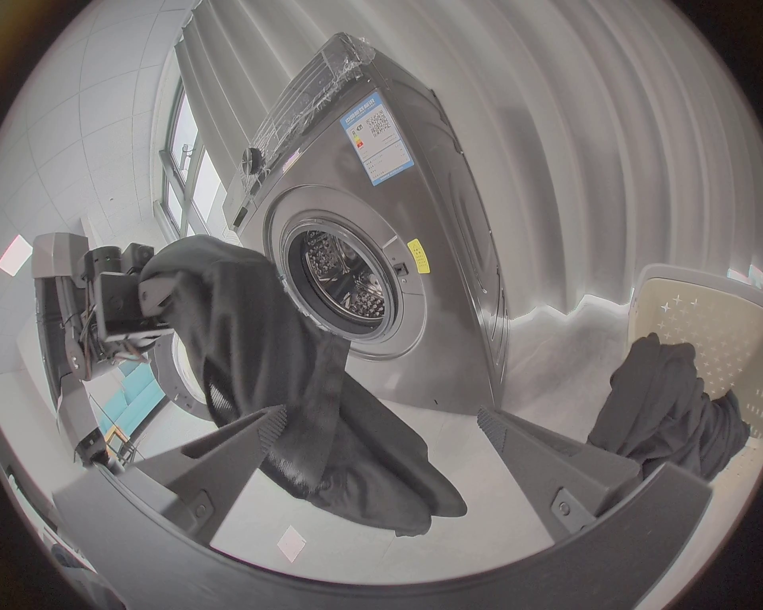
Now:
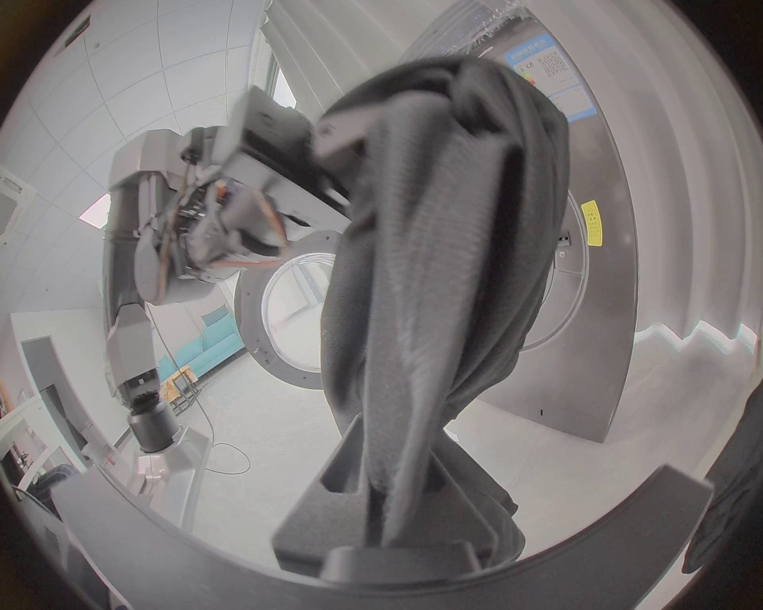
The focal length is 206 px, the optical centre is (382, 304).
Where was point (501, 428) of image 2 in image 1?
[410, 421]
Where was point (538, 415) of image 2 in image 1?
[435, 404]
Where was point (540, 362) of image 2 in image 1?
[416, 364]
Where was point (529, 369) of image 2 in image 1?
[411, 370]
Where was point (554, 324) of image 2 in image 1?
[415, 333]
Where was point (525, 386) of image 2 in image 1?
[414, 384]
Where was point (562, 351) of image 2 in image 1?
[428, 353]
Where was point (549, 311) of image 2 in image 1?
[408, 324]
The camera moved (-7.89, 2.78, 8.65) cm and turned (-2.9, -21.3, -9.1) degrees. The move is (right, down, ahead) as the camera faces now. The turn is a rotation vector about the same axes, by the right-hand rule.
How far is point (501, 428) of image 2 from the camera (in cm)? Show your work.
Match in image 1: (410, 421)
Lens distortion: too large to triangulate
Estimated depth ≈ 45.4 cm
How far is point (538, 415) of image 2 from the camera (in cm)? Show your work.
Match in image 1: (435, 404)
Lens distortion: too large to triangulate
Estimated depth ≈ 38.0 cm
